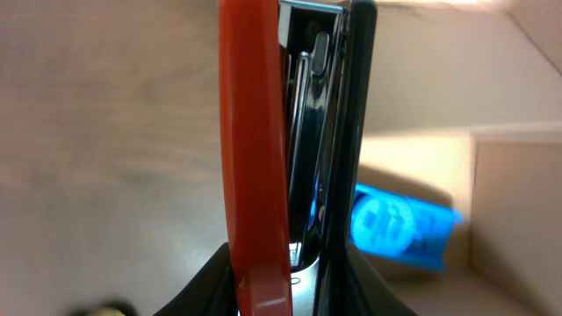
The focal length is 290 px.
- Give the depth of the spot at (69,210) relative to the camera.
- roughly 23.5 centimeters
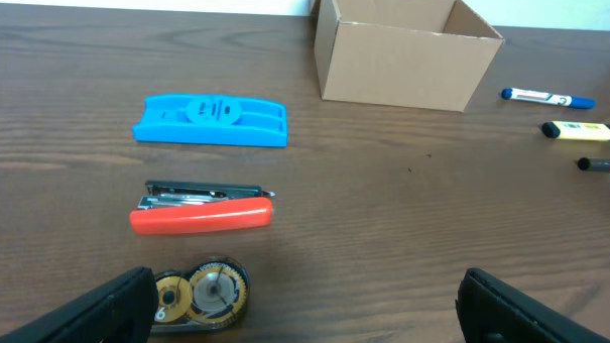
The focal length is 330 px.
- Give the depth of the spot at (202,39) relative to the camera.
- roughly 47.2 centimeters
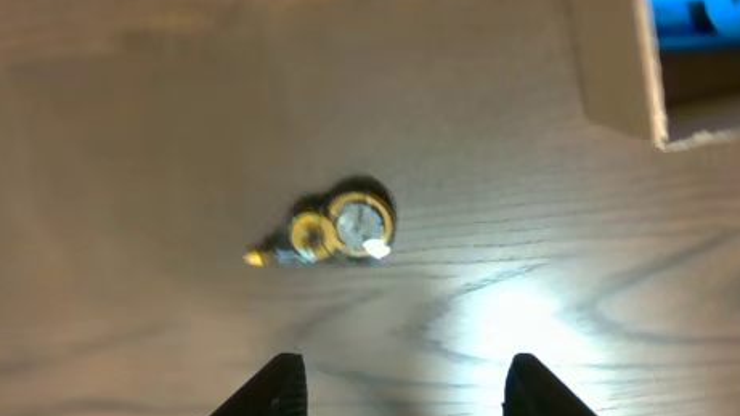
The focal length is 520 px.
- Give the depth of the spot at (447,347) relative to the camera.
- roughly 33.8 centimeters
